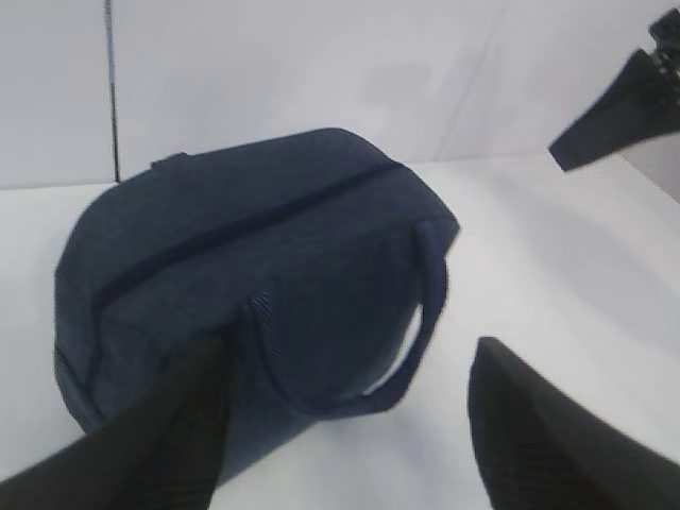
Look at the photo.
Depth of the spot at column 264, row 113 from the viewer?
Somewhere near 52.8 cm.
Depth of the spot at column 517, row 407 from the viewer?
Somewhere near 9.1 cm.
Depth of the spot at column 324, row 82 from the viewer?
Somewhere near 53.2 cm.
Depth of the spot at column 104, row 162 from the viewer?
Somewhere near 49.9 cm.
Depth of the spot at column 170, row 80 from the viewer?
Somewhere near 46.8 cm.
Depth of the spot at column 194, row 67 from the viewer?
Somewhere near 46.8 cm.
